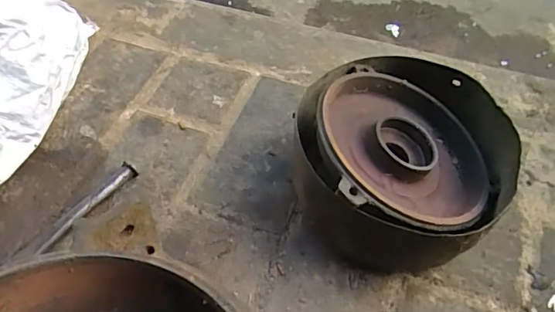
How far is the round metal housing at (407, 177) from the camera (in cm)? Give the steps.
Edges: (293, 163), (520, 163)
Physical size ≈ 24.2 cm
Size in pixels = 520 - 293 = 227 px
Focal length ≈ 480 px
Depth = focal length * physical size / size in pixels = 480 * 24.2 / 227 = 51.2 cm
